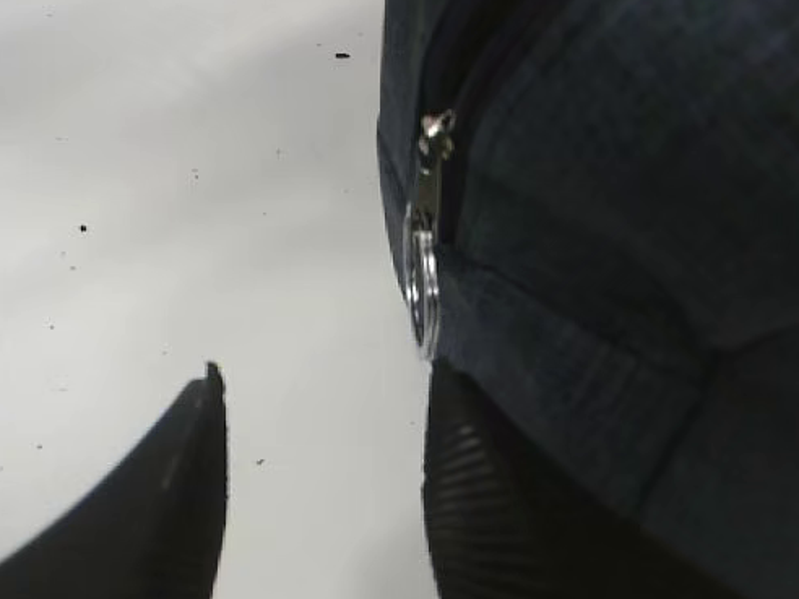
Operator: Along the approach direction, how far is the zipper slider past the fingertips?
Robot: 2.8 cm
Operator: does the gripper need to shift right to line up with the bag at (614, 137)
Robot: yes
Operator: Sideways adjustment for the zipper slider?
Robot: right: 1.9 cm
